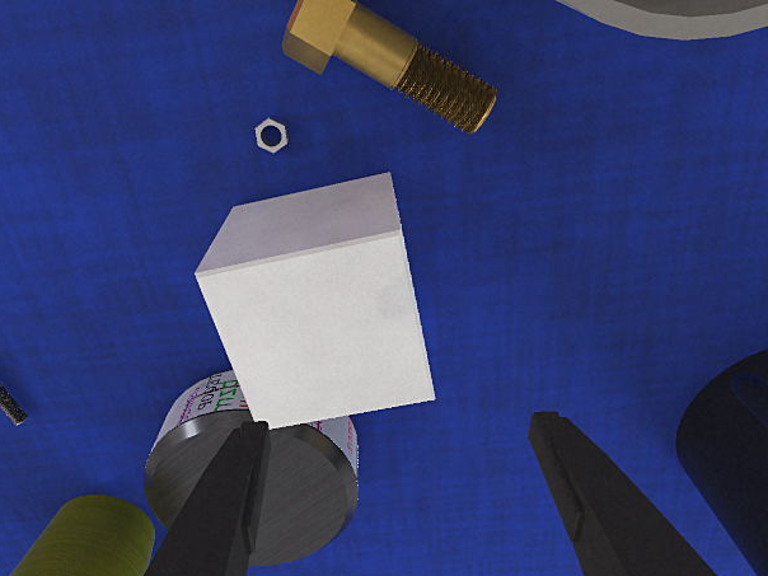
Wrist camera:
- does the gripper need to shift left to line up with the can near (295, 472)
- Yes
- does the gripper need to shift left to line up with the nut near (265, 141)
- Yes
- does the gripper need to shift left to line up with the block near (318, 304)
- Yes
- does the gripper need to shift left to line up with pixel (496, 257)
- No
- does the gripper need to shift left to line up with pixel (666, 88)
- No
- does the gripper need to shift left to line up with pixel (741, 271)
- No
